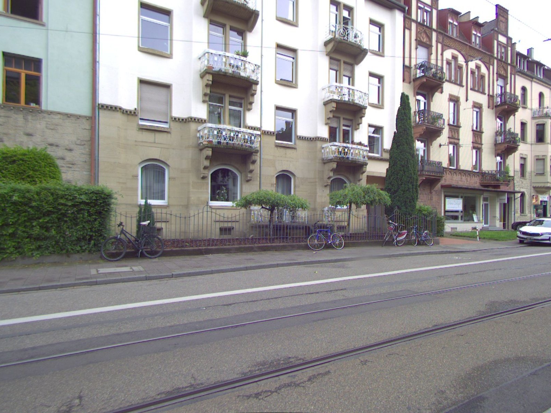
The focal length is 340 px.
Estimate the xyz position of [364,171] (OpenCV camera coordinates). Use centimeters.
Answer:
(597, -228, 2283)

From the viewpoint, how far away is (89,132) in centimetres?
1463

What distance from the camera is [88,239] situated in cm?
959

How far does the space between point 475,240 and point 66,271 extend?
19137mm

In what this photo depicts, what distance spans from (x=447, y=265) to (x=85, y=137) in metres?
14.8

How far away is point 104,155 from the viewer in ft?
48.7

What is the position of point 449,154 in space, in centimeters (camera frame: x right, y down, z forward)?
(1499, -436, 2923)

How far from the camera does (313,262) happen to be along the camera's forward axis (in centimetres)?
1044

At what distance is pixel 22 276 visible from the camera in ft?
24.6

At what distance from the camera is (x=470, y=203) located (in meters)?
33.5

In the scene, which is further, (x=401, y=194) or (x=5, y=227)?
(x=401, y=194)

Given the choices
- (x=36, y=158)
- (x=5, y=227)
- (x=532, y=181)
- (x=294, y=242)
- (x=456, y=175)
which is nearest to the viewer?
(x=5, y=227)

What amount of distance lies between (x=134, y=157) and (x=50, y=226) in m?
6.73

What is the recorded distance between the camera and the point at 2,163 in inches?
370

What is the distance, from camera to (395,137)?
1722 cm

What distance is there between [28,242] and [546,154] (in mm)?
43412

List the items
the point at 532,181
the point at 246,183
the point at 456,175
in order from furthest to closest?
the point at 532,181 → the point at 456,175 → the point at 246,183

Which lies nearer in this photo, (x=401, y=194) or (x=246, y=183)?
(x=401, y=194)

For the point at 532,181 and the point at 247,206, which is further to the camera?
the point at 532,181

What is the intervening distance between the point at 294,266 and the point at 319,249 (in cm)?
336

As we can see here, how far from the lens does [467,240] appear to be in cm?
1885

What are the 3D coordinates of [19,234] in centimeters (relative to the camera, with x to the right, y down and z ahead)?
(-652, 69, 864)

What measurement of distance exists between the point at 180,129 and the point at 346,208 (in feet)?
30.6
